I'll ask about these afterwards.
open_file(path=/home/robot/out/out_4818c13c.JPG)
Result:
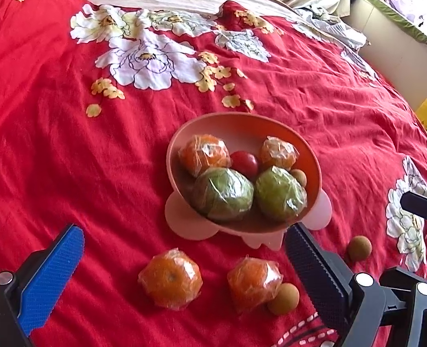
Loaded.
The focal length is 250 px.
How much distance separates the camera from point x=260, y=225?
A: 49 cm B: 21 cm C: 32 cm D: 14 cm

B: 21 cm

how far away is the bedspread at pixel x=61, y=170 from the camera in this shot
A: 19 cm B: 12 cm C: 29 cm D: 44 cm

A: 19 cm

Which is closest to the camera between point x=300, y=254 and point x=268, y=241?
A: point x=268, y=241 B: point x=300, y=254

B: point x=300, y=254

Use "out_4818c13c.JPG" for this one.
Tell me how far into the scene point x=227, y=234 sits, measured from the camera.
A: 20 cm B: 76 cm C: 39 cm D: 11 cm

A: 20 cm

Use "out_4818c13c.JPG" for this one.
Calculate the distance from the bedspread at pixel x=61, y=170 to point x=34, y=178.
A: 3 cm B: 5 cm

A: 3 cm

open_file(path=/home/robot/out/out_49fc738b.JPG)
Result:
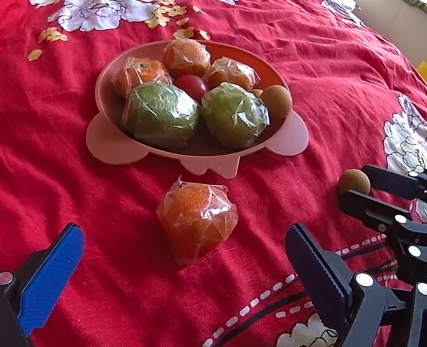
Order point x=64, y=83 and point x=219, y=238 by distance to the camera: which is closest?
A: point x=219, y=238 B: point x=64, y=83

A: point x=219, y=238

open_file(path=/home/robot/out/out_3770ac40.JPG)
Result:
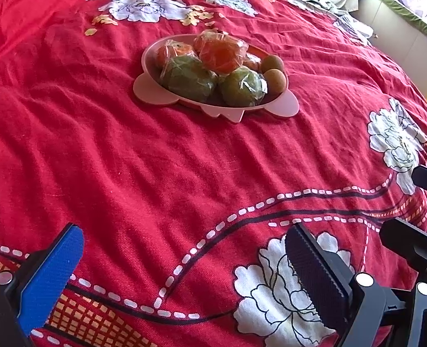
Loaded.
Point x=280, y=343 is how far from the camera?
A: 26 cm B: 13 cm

B: 13 cm

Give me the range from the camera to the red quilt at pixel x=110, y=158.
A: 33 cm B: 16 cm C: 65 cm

B: 16 cm

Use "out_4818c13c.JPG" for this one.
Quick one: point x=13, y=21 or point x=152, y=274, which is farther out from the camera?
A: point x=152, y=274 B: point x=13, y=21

B: point x=13, y=21

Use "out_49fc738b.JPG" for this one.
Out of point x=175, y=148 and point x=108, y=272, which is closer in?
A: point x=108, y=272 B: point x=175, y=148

A: point x=108, y=272

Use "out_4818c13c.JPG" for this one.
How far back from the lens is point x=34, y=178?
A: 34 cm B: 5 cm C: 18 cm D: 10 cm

C: 18 cm

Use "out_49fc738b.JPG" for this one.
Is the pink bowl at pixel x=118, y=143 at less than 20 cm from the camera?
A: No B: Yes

B: Yes

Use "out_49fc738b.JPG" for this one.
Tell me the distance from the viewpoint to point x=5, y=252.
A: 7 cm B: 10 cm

B: 10 cm

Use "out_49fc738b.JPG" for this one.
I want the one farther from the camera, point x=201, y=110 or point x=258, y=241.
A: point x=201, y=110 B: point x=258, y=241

A: point x=201, y=110

